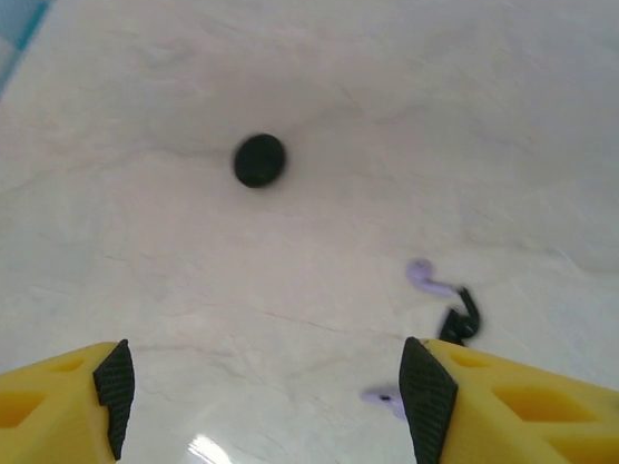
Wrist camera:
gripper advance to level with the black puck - 27.9 centimetres
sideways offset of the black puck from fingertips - 0.2 centimetres left
